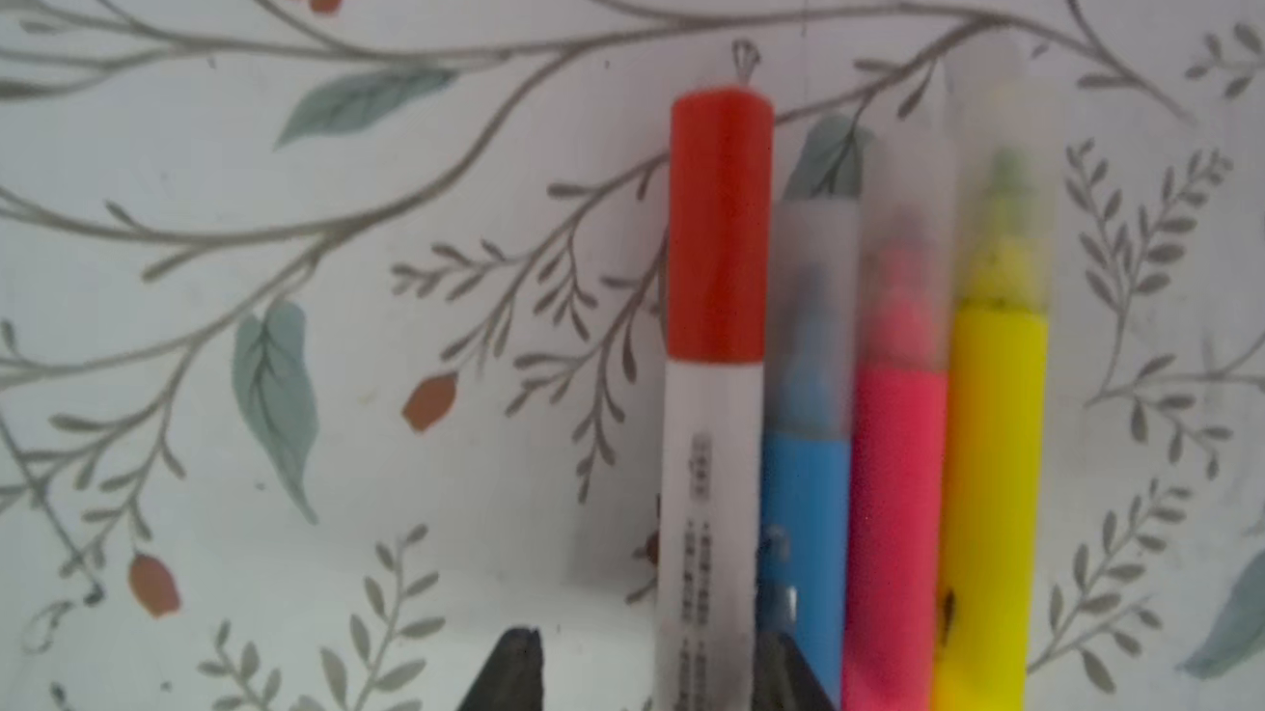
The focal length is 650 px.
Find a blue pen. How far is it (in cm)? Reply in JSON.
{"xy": [824, 321], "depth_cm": 10.8}
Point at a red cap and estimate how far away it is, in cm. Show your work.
Pixel: (715, 180)
Edge pixels: (670, 222), (768, 227)
Size in pixels = √((768 - 670)² + (227 - 222)²) = 98 px
Actual size ≈ 1.5 cm
Distance from the camera = focal length × actual size / size in pixels = 650 × 1.5 / 98 = 9.9 cm
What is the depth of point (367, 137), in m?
0.105
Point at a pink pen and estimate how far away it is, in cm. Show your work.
Pixel: (882, 418)
Edge pixels: (853, 466), (942, 471)
Size in pixels = √((942 - 853)² + (471 - 466)²) = 89 px
Actual size ≈ 1.4 cm
Distance from the camera = focal length × actual size / size in pixels = 650 × 1.4 / 89 = 10.2 cm
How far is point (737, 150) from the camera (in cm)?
9.4
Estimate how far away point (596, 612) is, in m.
0.112
